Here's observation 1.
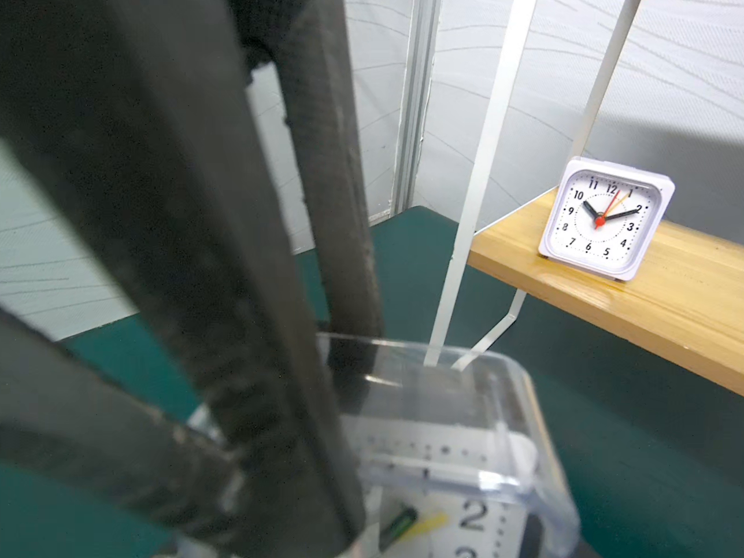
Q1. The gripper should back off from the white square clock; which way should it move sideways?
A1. left

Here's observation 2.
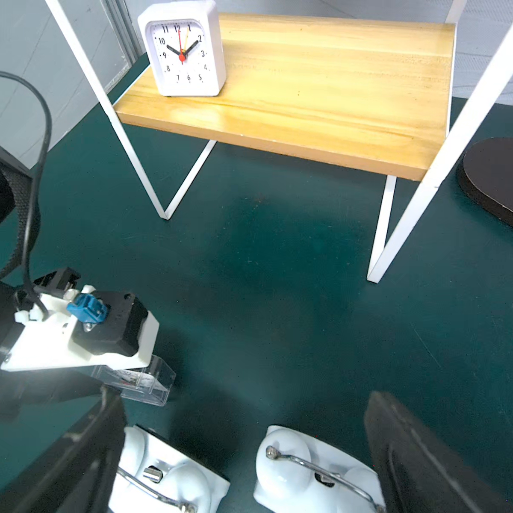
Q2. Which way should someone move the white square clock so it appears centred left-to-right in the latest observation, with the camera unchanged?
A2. right

